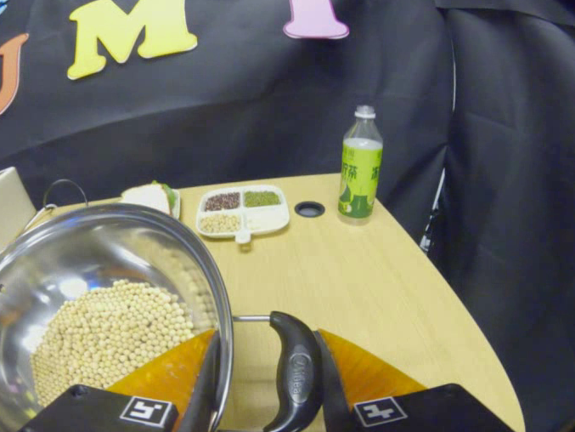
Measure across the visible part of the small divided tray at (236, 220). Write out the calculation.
True size ≈ 15.9 cm
Edge pixels: (196, 220), (288, 209)
Apparent size = √((288 − 196)² + (220 − 209)²) = 93 px
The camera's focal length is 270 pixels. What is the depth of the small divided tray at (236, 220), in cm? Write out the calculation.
Distance from the camera = focal length × true size / apparent size = 270 × 15.9 / 93 = 46.2 cm
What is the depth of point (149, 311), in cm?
20.2
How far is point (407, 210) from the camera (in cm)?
84.8
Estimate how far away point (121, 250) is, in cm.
22.3
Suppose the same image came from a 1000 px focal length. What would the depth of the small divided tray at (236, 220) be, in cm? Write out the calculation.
Distance from the camera = focal length × true size / apparent size = 1000 × 15.9 / 93 = 171.0 cm
